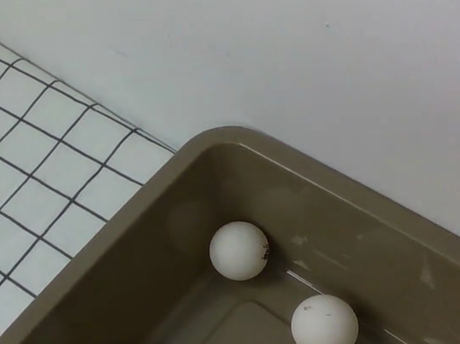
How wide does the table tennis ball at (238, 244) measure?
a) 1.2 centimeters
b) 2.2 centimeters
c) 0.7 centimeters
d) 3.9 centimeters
d

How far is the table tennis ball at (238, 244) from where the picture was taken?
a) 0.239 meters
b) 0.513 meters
b

